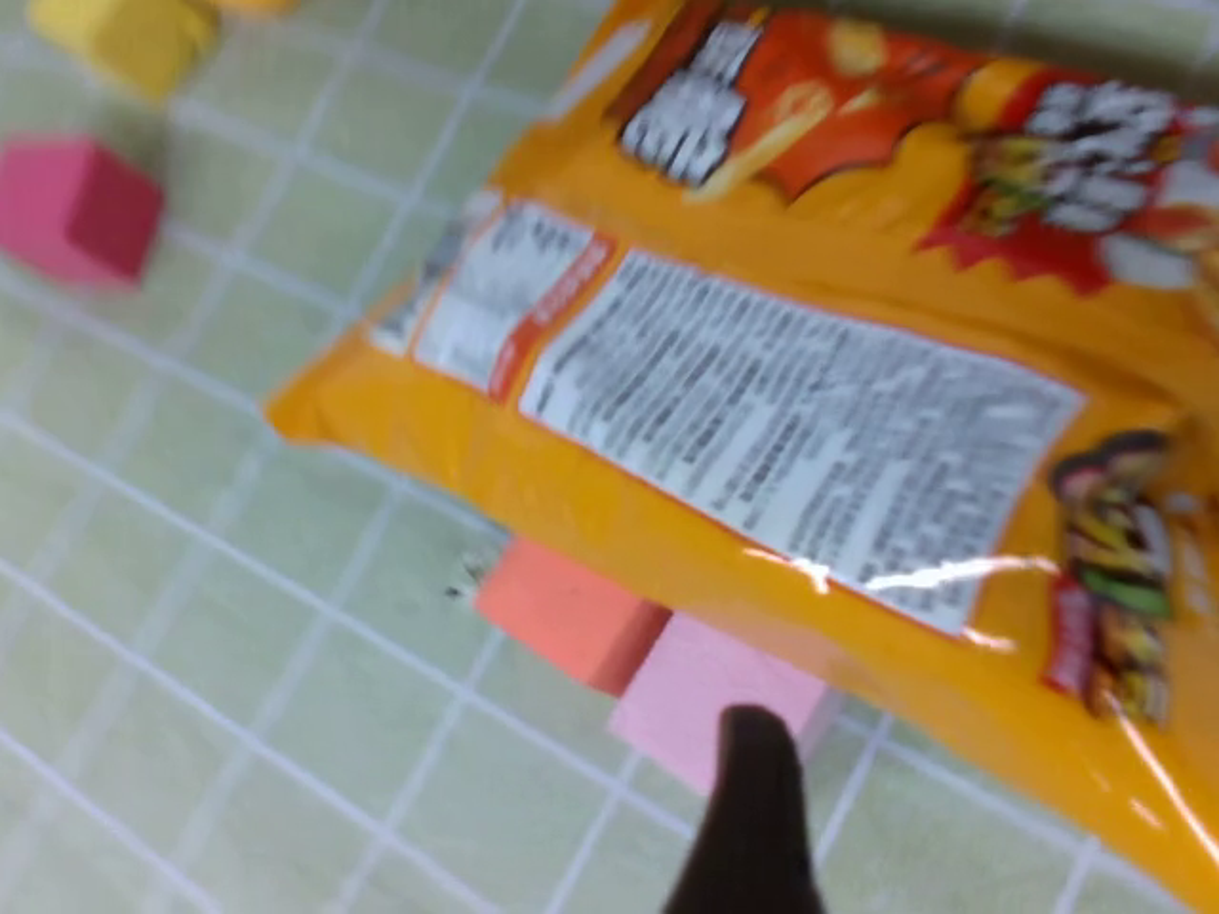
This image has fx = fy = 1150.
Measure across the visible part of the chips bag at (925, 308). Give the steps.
Physical size ≈ 12.8 cm
Edges: (752, 642), (1050, 67)
Size in pixels = √((1050 - 752)² + (642 - 67)²) = 648 px
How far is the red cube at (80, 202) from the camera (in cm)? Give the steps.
Physical size ≈ 4.7 cm
Edges: (78, 284), (83, 137)
Size in pixels = √((83 - 78)² + (284 - 137)²) = 147 px
Depth = focal length · physical size / size in pixels = 1150 · 4.7 / 147 = 36.8 cm
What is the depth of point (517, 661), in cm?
29.0
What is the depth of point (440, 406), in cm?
24.3
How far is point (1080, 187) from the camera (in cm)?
20.6
